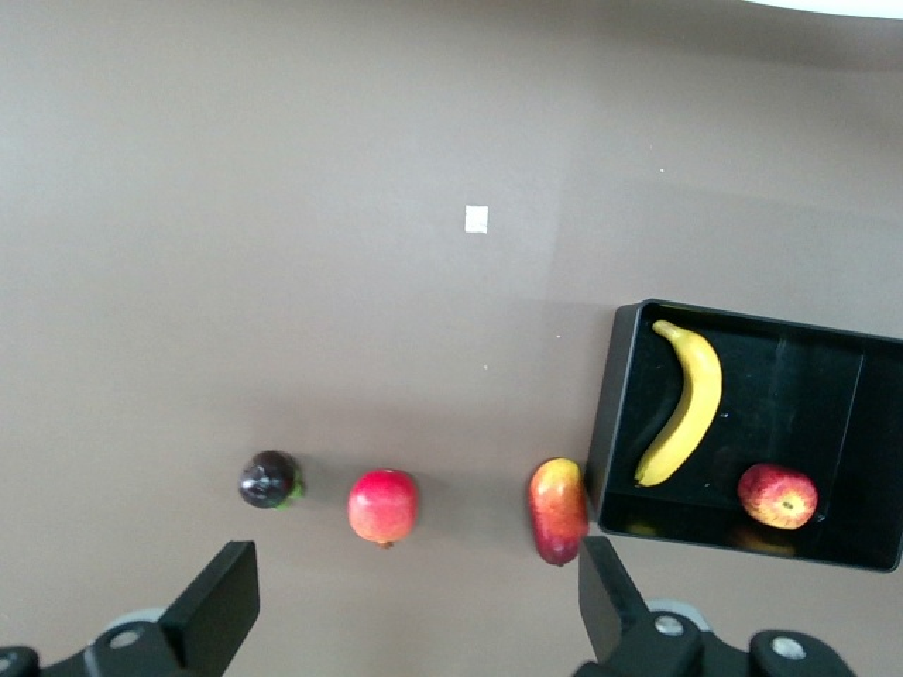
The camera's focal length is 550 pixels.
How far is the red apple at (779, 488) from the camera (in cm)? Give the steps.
Real size ≈ 6.8 cm
Edges: (767, 525), (786, 467)
Size in the image = √((786 - 767)² + (525 - 467)²) = 61 px
Depth = focal length × real size / size in the image = 550 × 6.8 / 61 = 61.3 cm
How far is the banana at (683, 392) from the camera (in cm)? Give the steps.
Real size ≈ 15.8 cm
Edges: (674, 472), (690, 332)
Size in the image = √((690 - 674)² + (472 - 332)²) = 141 px
Depth = focal length × real size / size in the image = 550 × 15.8 / 141 = 61.6 cm
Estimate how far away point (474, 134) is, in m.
0.60
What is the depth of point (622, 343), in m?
0.58
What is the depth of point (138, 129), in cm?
59.6
